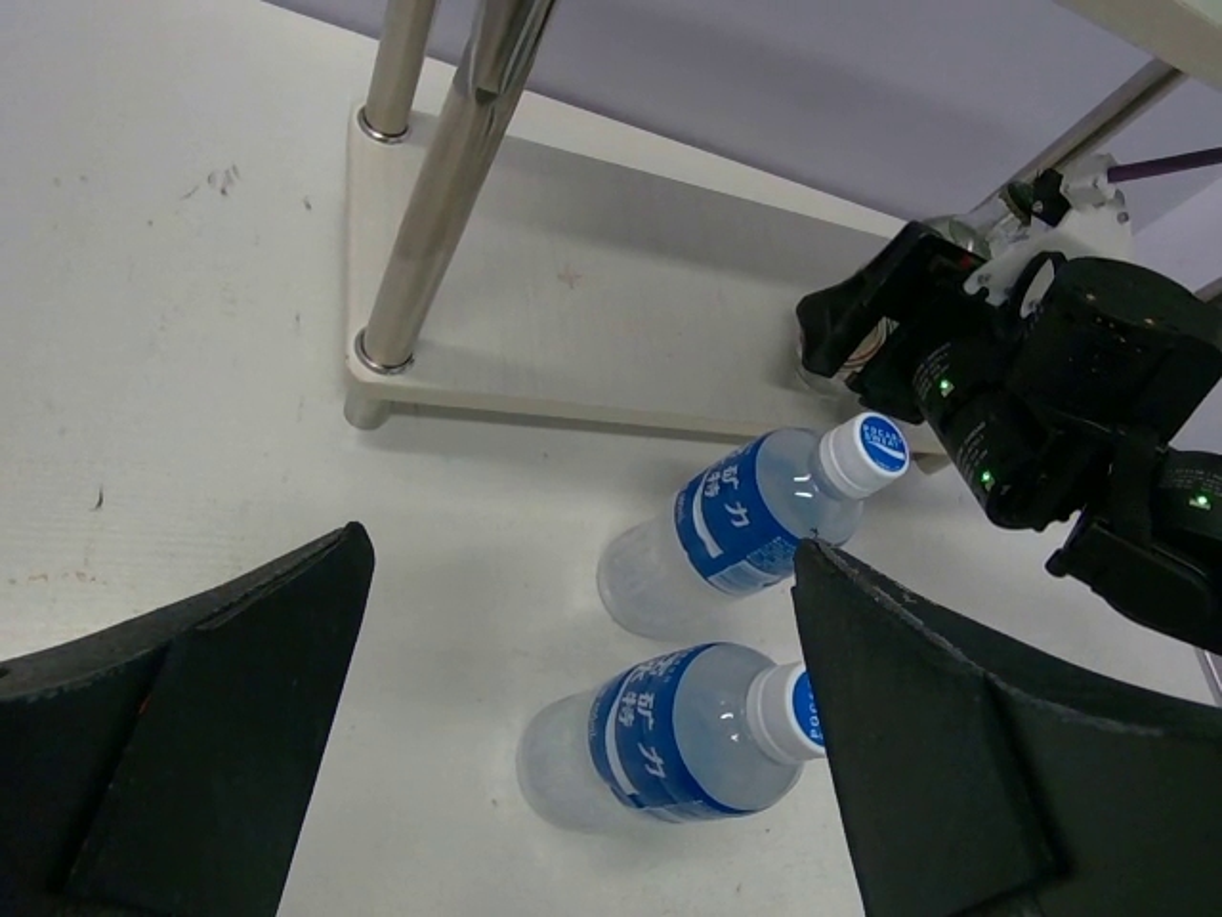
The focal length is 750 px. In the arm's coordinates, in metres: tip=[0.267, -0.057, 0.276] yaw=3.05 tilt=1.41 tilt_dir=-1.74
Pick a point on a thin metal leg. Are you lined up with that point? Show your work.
Thin metal leg: at (489, 81)
Going straight down, the gripper lands at: (359, 740)
Gap right in the picture ≈ -0.028 m, ignoring height (the point only appears right of the landing spot because of the viewpoint)
Gap up in the picture ≈ 0.162 m
Picture right, in the arm's axes = (cos(yaw), sin(yaw)) = (cos(3.05), sin(3.05)) = (-0.996, 0.091)
Picture up, in the arm's axes = (-sin(yaw), cos(yaw)) = (-0.091, -0.996)
Move = gap right * picture right + gap up * picture up = -0.028 * (-0.996, 0.091) + 0.162 * (-0.091, -0.996) = (0.013, -0.164) m
New position = tip + move = (0.267, -0.057) + (0.013, -0.164) = (0.280, -0.221) m
Distance to move = sqrt(0.013^2 + (-0.164)^2) = 0.165 m
Lined up (within 0.02 m)? 0.165 >= 0.02, so no
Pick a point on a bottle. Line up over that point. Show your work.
Bottle: at (701, 734)
Going straight down, the gripper lands at: (359, 740)
Gap right in the picture ≈ 0.092 m
Gap up in the picture ≈ -0.013 m
Picture right, in the arm's axes = (cos(yaw), sin(yaw)) = (cos(3.05), sin(3.05)) = (-0.996, 0.091)
Picture up, in the arm's axes = (-sin(yaw), cos(yaw)) = (-0.091, -0.996)
Move = gap right * picture right + gap up * picture up = 0.092 * (-0.996, 0.091) + (-0.013) * (-0.091, -0.996) = (-0.090, 0.021) m
New position = tip + move = (0.267, -0.057) + (-0.090, 0.021) = (0.177, -0.036) m
Distance to move = sqrt((-0.090)^2 + 0.021^2) = 0.092 m
Already lined up (within 0.02 m)? 0.092 >= 0.02, so no
